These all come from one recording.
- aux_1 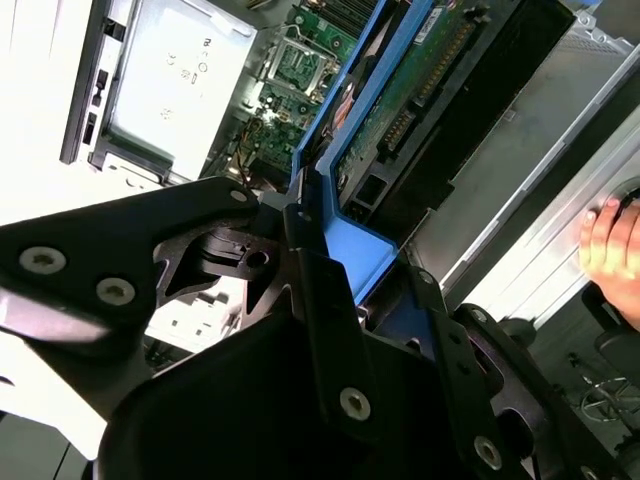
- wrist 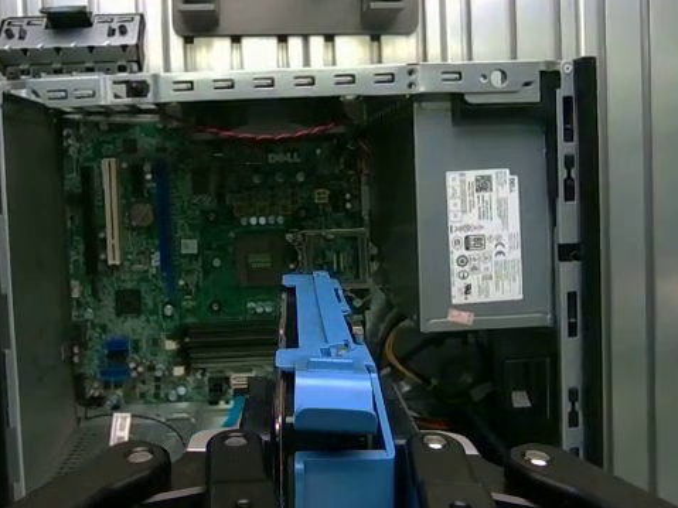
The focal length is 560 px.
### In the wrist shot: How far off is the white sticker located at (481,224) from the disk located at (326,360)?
21.8 cm

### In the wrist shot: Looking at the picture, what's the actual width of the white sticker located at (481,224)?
4.2 cm

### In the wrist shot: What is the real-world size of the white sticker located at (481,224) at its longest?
7.7 cm

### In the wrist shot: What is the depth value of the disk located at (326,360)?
13.5 cm

